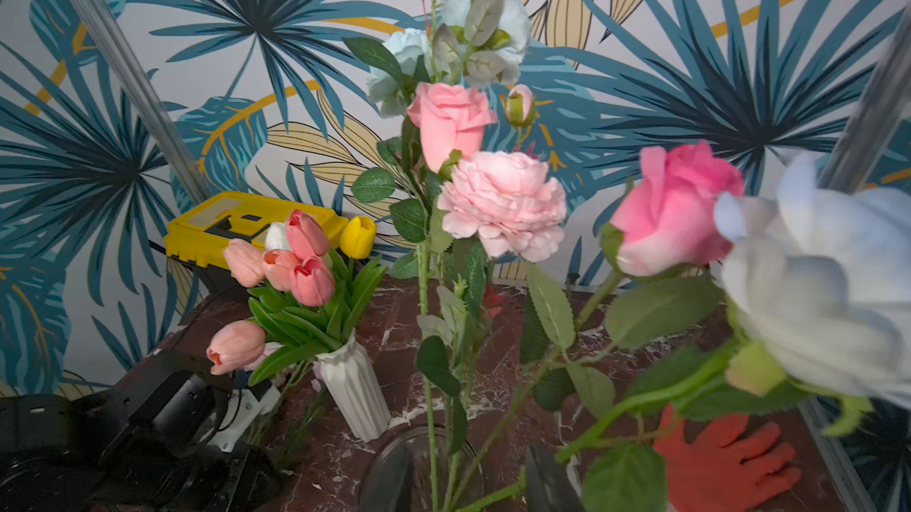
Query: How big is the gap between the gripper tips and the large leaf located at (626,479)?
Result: 88 mm.
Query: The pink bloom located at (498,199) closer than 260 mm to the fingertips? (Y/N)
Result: Y.
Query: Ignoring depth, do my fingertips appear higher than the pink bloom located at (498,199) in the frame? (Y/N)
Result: N.
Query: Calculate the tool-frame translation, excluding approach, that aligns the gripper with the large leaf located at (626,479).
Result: 64 mm right / 52 mm down.
